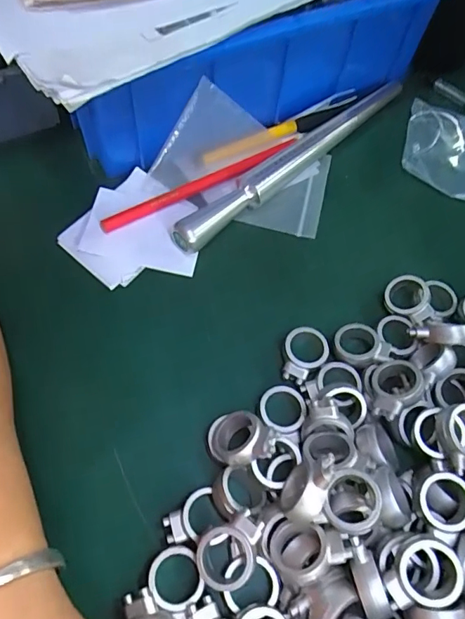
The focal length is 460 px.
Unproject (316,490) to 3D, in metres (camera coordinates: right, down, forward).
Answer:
(0.036, 0.077, 0.197)

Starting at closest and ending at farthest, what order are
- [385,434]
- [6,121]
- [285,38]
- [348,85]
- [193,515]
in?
1. [193,515]
2. [385,434]
3. [285,38]
4. [6,121]
5. [348,85]

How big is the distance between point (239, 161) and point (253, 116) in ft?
0.111

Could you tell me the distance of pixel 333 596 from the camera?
0.193 m

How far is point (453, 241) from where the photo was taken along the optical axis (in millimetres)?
345

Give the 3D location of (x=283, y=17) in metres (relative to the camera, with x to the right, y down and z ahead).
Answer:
(0.031, -0.176, 0.278)

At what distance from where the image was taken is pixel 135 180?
31.3 centimetres

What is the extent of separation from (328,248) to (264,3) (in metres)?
0.152

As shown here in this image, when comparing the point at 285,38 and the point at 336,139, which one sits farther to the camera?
the point at 336,139

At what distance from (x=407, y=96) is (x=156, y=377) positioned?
30.3 centimetres

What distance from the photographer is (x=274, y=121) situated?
345 mm

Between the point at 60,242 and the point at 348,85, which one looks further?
the point at 348,85

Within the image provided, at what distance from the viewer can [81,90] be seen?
0.234 meters

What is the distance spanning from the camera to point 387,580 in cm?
19.5

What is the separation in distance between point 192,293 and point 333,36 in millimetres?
195

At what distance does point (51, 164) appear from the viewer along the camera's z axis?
331 mm

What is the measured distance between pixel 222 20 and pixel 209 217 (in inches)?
4.49

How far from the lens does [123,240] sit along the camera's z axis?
29.9 cm

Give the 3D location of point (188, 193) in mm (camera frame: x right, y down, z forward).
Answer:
(-30, -80, 317)

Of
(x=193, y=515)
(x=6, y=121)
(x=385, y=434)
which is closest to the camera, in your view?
(x=193, y=515)

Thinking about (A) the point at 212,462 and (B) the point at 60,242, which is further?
(B) the point at 60,242

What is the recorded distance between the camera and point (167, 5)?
0.882 ft

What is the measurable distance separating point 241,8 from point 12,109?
16.4 centimetres
